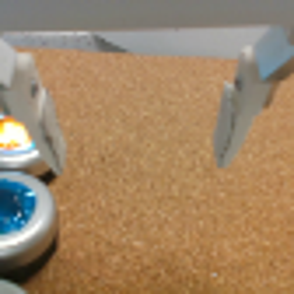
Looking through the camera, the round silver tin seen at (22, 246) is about 227 mm away.
